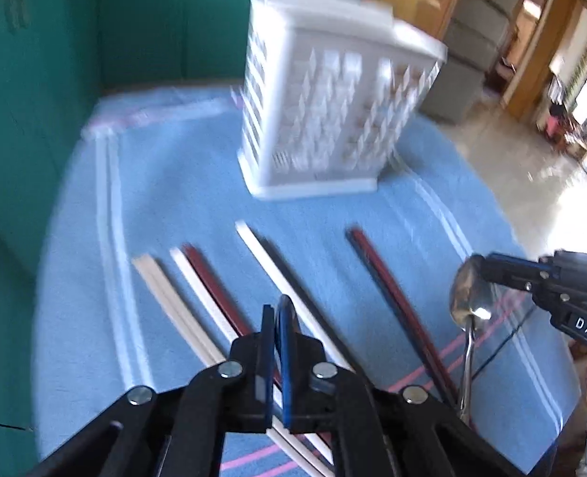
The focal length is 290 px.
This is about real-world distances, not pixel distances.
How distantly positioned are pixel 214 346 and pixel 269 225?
106 mm

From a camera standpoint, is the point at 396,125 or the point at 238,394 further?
the point at 396,125

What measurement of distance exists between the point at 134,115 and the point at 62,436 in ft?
1.058

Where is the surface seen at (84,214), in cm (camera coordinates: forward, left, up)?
(19.6, 17.3, 2.0)

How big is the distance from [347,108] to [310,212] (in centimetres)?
9.4

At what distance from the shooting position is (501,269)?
0.519 ft

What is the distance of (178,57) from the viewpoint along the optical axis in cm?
114.4

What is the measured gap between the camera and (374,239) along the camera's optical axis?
0.249 metres

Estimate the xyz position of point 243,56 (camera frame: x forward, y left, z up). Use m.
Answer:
(1.254, 0.242, 0.925)

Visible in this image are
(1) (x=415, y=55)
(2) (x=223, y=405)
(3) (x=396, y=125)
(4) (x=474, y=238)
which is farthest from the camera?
(4) (x=474, y=238)

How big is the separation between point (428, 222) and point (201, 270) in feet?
0.727

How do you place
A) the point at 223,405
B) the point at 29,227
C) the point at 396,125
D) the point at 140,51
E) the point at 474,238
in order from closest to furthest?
the point at 223,405
the point at 396,125
the point at 474,238
the point at 29,227
the point at 140,51

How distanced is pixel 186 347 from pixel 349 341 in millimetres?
107

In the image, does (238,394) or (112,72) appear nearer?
(238,394)

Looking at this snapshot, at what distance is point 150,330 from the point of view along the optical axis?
162 mm

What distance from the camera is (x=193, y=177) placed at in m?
0.244

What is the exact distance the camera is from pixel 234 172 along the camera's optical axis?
258 mm

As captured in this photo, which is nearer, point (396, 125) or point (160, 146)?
point (396, 125)

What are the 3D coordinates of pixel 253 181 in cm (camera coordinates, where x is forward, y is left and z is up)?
(24.4, 3.4, 4.8)

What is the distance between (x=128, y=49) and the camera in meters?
0.997

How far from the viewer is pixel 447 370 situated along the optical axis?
0.186 meters

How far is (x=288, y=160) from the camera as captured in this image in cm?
22.5

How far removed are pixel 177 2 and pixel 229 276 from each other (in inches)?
54.14
